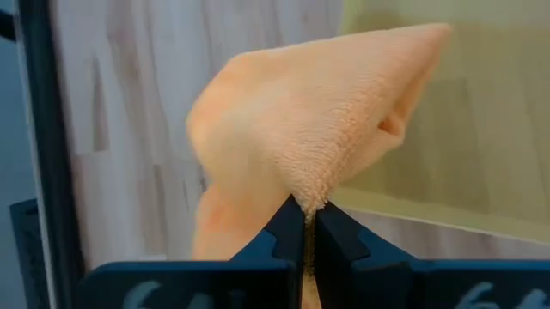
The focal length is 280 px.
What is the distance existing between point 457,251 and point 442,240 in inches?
0.62

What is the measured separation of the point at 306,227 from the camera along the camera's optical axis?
0.284ft

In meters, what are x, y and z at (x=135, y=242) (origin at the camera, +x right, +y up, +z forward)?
(-0.147, -0.088, 0.286)

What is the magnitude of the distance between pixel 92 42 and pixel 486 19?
393mm

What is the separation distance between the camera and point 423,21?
0.824ft

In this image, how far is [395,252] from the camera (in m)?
0.061

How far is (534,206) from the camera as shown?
23.4 centimetres

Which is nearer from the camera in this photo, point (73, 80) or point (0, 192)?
point (73, 80)

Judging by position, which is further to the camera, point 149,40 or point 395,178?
point 149,40

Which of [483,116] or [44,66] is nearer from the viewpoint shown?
[483,116]

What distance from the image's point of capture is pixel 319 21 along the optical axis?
266 mm

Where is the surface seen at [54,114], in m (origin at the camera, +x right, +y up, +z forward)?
(-0.241, 0.046, 0.298)

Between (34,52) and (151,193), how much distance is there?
0.667 feet

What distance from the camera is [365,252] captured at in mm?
61

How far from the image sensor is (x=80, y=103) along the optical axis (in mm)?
301

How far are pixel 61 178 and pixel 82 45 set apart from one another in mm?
147

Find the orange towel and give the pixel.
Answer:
(314, 199)

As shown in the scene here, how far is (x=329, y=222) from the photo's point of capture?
7.9 cm
